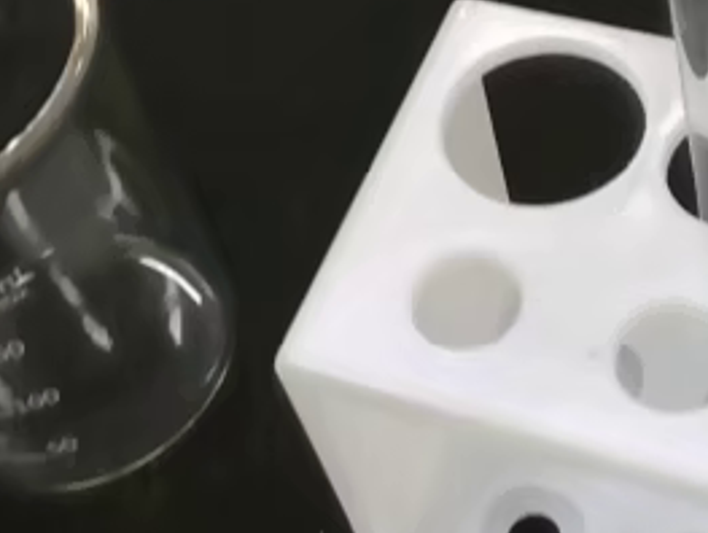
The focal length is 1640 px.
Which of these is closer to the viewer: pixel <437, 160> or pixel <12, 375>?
pixel <437, 160>
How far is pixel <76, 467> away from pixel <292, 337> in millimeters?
97 mm
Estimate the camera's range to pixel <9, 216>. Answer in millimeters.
257 mm
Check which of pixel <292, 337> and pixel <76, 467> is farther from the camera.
pixel <76, 467>
